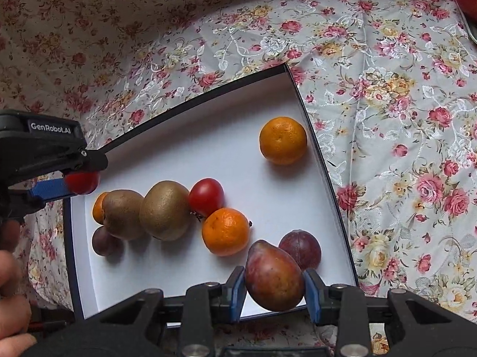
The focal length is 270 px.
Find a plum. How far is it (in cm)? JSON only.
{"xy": [300, 244], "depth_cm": 20.0}
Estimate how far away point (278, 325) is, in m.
0.229
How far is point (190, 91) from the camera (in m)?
0.291
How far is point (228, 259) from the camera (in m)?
0.246
